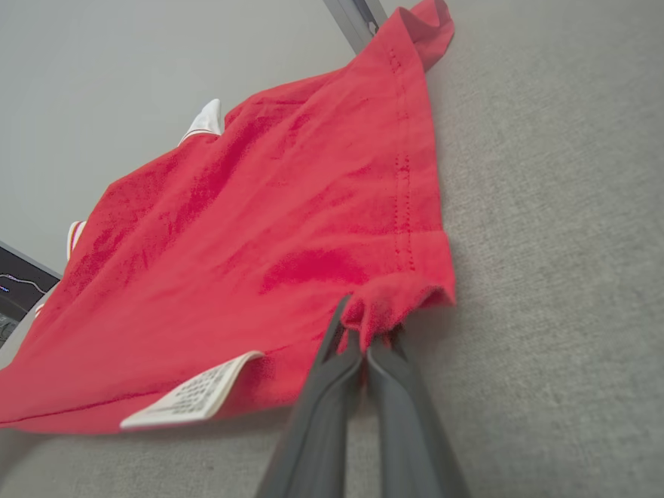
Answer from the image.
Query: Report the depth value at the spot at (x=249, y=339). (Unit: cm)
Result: 14.6
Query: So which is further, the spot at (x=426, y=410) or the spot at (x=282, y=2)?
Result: spot at (x=282, y=2)
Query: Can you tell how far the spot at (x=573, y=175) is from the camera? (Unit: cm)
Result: 11.9
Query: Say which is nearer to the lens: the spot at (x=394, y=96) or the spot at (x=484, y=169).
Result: spot at (x=484, y=169)
